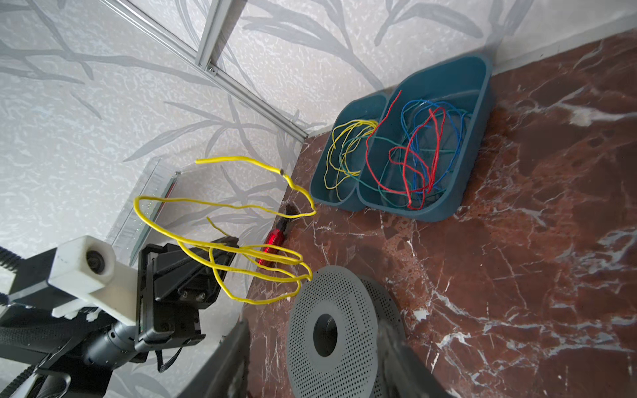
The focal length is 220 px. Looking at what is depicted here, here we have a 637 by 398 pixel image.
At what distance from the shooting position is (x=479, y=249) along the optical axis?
289mm

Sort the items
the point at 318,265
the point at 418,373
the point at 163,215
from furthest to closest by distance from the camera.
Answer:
the point at 163,215
the point at 318,265
the point at 418,373

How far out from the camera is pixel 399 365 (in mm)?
68

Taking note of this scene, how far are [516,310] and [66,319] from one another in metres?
0.458

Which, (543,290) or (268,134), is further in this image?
(268,134)

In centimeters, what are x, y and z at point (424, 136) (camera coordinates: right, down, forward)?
(20.7, -10.8, 40.5)

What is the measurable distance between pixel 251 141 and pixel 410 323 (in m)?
0.684

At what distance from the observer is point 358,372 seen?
0.932ft

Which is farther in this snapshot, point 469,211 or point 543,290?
point 469,211

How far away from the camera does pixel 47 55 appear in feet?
1.701

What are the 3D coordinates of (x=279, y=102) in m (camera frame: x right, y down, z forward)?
(-0.102, -0.305, 0.744)

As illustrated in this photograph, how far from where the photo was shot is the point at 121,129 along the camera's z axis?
597mm

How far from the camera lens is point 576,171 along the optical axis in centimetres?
24.7

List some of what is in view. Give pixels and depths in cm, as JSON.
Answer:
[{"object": "bins", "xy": [480, 131], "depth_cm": 31.5}]

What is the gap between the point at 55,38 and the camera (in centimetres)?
52.4

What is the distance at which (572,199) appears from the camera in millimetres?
242

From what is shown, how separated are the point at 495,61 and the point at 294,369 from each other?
58.8 centimetres

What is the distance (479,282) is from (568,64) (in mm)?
287
